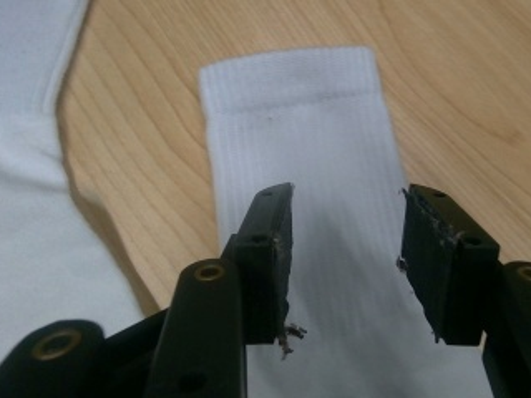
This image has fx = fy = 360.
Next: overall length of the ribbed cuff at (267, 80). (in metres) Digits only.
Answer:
0.072
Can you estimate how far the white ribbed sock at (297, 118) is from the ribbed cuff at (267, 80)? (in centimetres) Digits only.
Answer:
2.1
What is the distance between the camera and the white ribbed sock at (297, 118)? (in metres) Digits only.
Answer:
0.142
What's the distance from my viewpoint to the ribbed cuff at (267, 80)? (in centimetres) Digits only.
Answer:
14.6
